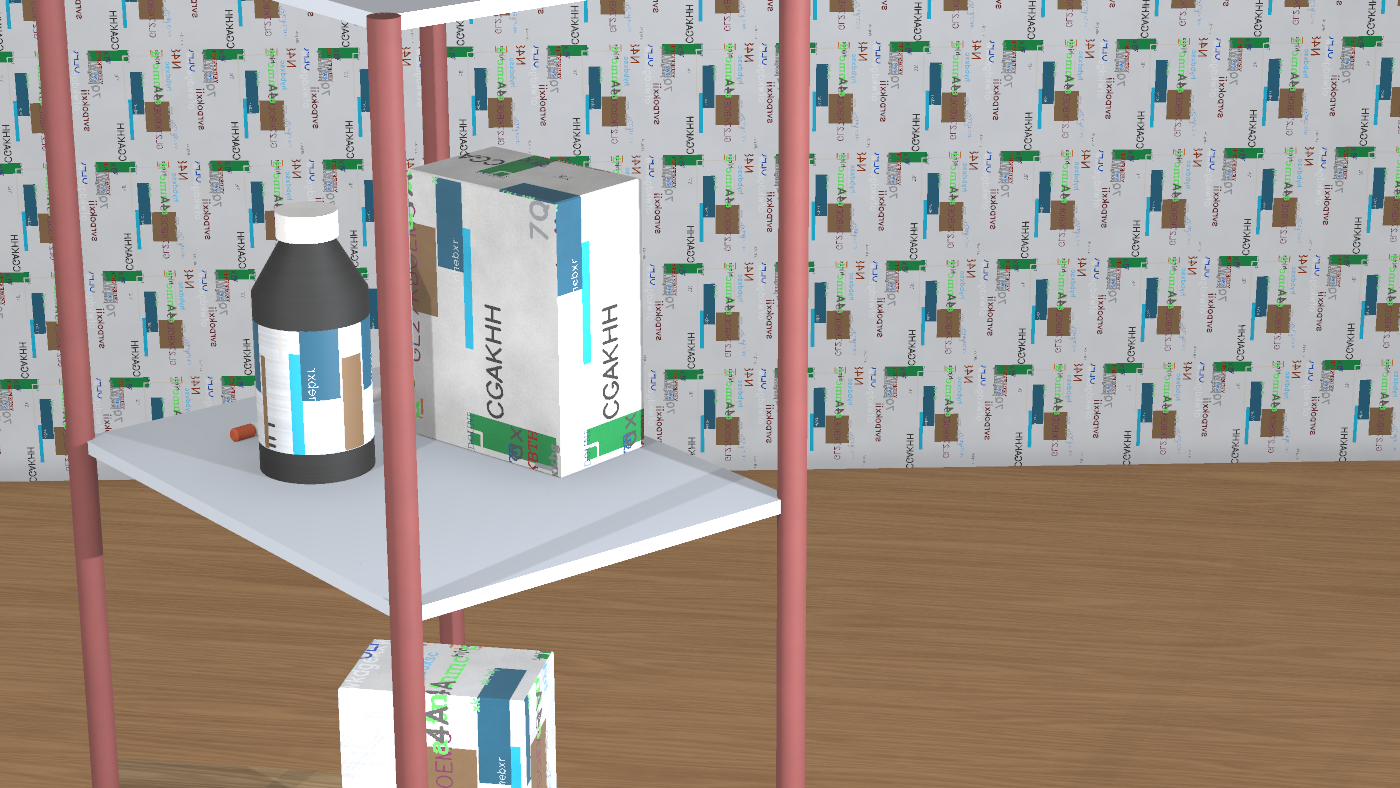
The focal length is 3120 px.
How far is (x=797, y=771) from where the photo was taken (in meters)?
1.52

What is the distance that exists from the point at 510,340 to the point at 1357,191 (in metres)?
3.03

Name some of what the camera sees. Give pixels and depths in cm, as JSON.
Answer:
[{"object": "bottle", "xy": [312, 353], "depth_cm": 148.1}]

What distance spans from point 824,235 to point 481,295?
2.86m

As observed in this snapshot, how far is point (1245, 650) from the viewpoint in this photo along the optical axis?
3.84 m

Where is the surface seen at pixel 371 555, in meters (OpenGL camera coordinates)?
(-0.149, -0.073, -1.414)

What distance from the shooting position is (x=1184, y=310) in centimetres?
440.2

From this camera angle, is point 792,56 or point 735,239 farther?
point 735,239

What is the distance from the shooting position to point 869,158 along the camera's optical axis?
4316mm

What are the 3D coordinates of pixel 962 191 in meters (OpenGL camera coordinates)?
(0.365, 0.281, -4.336)

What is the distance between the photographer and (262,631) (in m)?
3.91

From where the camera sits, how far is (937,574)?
407.8 cm

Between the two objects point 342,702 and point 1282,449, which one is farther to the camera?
point 1282,449

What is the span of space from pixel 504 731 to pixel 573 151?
2804 millimetres

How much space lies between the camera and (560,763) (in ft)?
11.62

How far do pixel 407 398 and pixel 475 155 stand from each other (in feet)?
0.86

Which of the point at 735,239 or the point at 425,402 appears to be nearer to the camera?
the point at 425,402

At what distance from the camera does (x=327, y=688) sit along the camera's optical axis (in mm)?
3741
